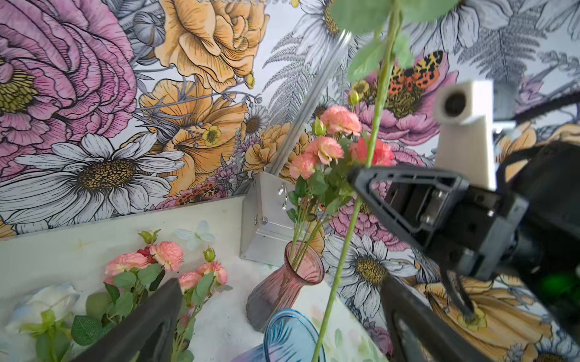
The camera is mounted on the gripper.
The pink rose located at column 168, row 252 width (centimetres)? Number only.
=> 6.3
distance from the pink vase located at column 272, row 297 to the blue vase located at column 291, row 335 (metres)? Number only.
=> 0.146
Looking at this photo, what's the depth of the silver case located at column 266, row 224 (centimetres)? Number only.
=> 57.0
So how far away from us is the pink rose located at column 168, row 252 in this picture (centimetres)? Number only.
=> 45.5
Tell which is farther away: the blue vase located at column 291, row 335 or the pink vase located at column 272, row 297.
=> pink vase
